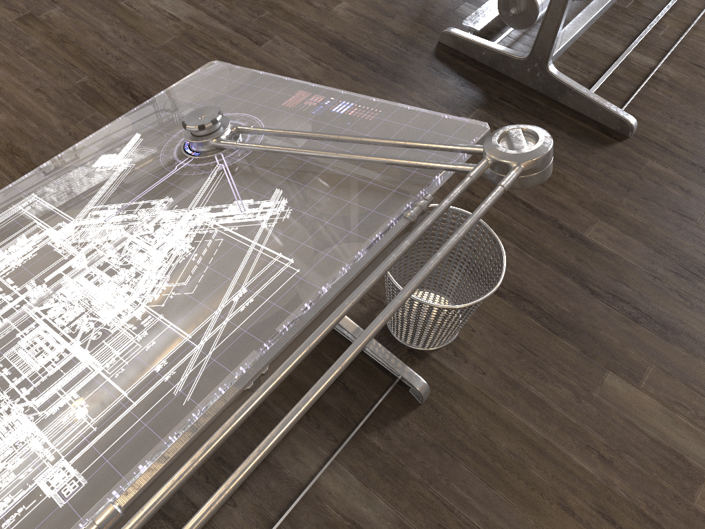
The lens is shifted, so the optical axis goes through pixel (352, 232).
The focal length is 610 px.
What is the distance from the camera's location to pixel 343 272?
3.27 feet

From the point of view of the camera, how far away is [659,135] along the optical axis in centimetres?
259

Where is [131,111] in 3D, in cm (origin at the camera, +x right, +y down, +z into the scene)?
(-58, -32, 161)

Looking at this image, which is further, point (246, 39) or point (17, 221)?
point (246, 39)

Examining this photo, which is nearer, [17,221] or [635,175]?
[17,221]

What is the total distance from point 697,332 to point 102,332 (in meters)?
1.87

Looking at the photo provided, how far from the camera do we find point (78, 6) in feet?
9.63

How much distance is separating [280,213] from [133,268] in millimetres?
283

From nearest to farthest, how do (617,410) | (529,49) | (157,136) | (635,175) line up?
(157,136) < (617,410) < (635,175) < (529,49)

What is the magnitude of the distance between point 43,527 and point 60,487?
0.05m

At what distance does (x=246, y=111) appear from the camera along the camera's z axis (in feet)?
4.85

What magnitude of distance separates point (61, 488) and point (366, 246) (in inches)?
22.0

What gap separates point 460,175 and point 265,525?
143cm

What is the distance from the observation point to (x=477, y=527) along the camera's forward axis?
162cm

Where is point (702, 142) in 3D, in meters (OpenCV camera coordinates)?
(1.48, -0.38, 2.58)

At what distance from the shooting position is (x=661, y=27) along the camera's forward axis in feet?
10.1

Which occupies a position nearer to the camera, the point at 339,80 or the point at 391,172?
the point at 391,172

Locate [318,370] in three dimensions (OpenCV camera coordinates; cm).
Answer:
(-10, 42, 186)

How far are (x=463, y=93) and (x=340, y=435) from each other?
1.62 metres

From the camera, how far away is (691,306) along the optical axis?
2.08 m

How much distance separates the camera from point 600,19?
3.10m

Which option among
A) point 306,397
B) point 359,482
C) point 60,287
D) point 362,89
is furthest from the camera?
point 362,89

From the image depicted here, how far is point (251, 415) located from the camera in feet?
5.80
